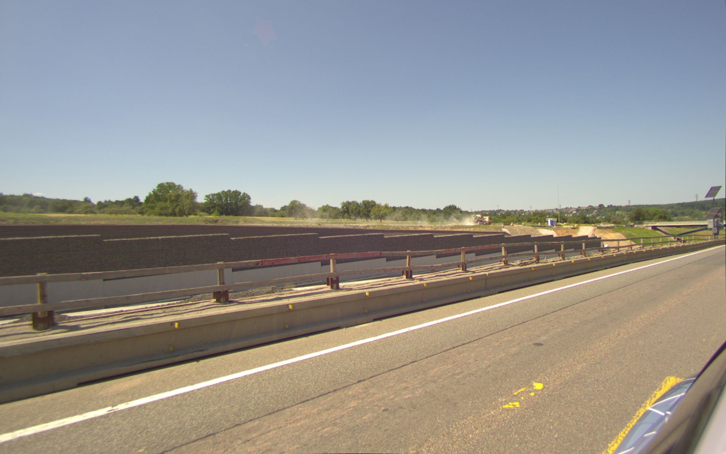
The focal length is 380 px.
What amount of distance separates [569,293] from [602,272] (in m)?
5.54

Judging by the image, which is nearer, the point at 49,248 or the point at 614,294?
the point at 614,294

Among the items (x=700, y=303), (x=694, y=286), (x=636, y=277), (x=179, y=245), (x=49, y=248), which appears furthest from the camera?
(x=179, y=245)

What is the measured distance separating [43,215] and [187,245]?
63.7 metres

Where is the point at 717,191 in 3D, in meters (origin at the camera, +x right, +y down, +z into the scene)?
(40.95, -3.41, 42.84)

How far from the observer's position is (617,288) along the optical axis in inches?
352

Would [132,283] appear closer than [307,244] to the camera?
Yes

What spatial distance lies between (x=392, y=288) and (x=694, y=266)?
36.8ft

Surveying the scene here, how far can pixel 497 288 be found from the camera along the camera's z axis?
349 inches

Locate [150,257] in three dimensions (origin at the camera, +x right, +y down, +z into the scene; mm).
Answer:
(-17179, 2740, 31043)

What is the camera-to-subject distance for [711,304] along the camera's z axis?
705 centimetres

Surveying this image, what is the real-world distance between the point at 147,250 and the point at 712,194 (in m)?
59.3

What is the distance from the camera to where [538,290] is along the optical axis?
353 inches

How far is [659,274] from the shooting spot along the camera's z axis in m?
11.7

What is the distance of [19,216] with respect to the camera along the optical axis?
233 feet

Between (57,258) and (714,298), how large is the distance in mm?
35063

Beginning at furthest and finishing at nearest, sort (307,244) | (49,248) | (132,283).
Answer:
(307,244) → (132,283) → (49,248)

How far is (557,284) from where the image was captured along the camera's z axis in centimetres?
995

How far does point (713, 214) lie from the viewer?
42488 mm

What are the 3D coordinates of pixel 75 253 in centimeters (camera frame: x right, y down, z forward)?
(-2100, 220, 2790)

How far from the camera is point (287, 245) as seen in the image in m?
39.1

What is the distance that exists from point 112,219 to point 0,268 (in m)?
58.0

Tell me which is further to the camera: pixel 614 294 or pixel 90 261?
pixel 90 261
